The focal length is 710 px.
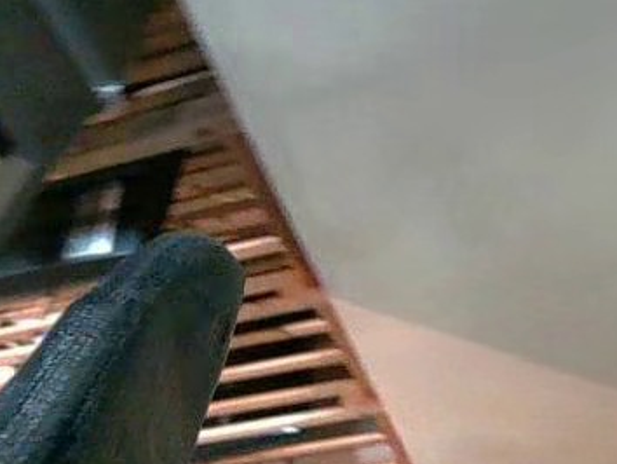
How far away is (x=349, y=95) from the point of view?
43.0 centimetres

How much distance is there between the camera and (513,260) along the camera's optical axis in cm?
53.2

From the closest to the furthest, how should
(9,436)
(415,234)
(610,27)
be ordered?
(9,436)
(610,27)
(415,234)

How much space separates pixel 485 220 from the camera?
19.78 inches

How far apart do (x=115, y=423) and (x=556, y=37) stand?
1.265 feet

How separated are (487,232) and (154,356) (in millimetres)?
458

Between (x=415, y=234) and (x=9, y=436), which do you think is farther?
(x=415, y=234)

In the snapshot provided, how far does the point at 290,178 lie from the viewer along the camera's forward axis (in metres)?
0.478

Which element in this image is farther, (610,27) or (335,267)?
(335,267)

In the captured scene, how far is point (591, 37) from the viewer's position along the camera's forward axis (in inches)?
15.44

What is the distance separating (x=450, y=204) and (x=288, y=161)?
0.120 meters

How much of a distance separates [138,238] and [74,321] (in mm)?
633

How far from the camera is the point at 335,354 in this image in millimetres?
719

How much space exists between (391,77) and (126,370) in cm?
36.9

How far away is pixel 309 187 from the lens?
485 millimetres

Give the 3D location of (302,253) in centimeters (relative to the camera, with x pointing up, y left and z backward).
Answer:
(-1.6, 0.3, -54.8)

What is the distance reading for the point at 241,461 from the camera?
0.907m

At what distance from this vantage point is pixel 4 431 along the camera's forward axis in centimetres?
6.5

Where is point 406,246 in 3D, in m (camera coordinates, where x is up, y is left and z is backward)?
(-0.011, -0.075, -0.529)

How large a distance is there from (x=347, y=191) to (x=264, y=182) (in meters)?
0.060

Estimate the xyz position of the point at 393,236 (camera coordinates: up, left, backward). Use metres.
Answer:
(-0.003, -0.064, -0.522)

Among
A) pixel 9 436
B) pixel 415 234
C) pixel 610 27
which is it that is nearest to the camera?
pixel 9 436

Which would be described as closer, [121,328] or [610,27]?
[121,328]
